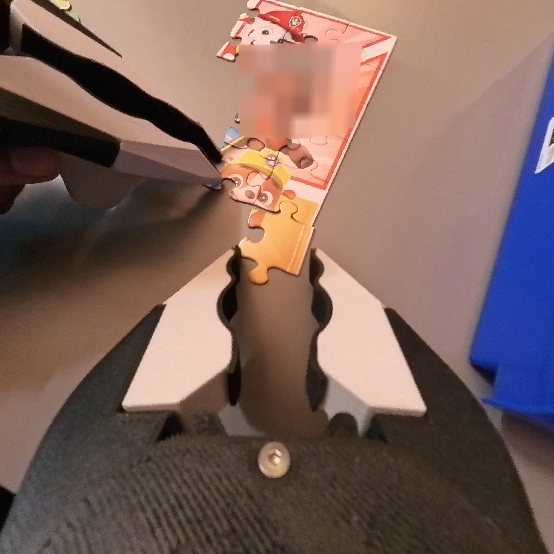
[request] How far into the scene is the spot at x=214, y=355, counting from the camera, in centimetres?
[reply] Approximately 7.5 cm.
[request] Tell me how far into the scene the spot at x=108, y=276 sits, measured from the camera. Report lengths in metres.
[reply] Looks like 0.158 m.
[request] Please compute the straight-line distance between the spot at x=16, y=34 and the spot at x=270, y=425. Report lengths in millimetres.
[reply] The distance is about 202 mm.
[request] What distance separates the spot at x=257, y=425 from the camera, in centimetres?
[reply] Looks like 13.8 cm.
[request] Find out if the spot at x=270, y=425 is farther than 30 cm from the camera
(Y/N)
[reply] N
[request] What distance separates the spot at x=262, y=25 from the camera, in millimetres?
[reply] It's about 202 mm away.
